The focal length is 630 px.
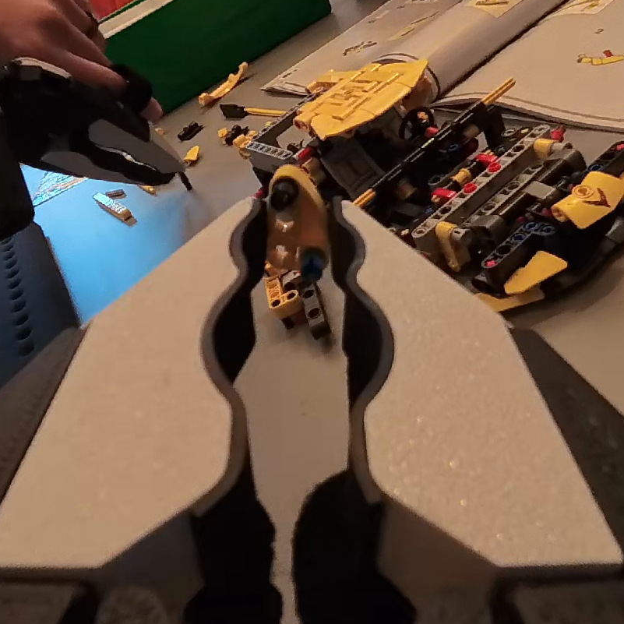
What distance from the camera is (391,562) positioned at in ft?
0.244

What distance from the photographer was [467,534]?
68 millimetres

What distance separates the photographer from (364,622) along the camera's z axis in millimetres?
187

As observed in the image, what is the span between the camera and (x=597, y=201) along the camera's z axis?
0.234m

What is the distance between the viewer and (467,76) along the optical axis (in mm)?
419
